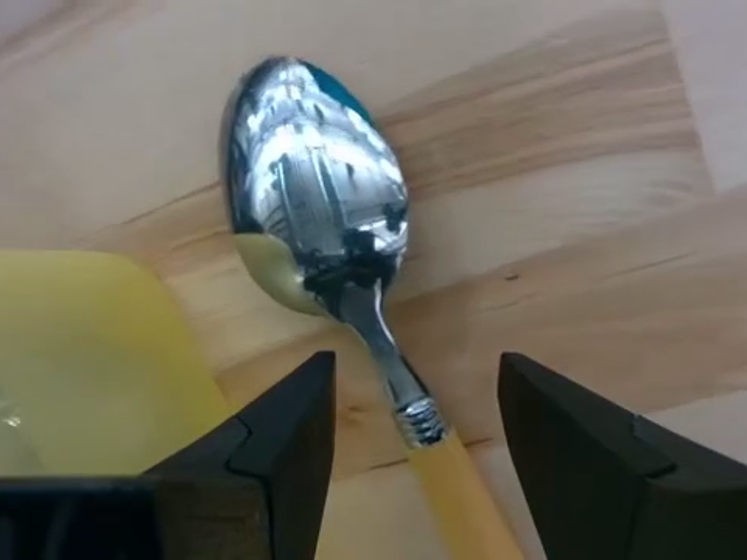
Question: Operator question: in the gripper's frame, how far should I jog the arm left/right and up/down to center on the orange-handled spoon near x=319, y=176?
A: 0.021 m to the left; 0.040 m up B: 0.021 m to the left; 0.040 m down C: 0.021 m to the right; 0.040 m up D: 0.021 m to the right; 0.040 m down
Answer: A

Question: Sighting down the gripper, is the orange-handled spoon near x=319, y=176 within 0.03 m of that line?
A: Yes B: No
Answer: B

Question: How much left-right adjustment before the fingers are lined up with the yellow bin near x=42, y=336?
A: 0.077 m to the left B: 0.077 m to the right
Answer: A

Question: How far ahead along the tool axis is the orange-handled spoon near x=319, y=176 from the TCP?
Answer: 0.011 m

